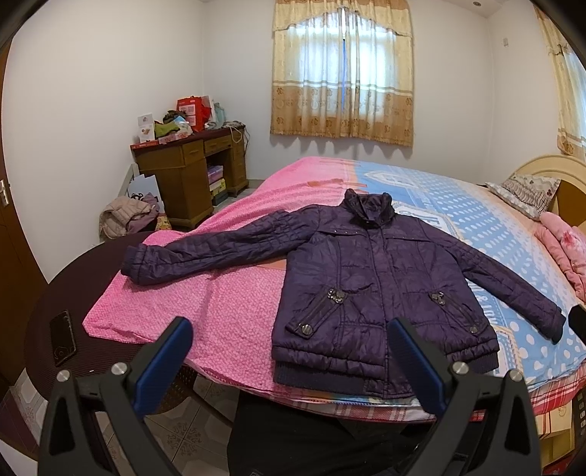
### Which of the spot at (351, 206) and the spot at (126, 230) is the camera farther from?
the spot at (126, 230)

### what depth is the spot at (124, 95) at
1.18 metres

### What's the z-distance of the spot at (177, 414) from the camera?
0.63 metres

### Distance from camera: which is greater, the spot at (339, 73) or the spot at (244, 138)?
the spot at (244, 138)

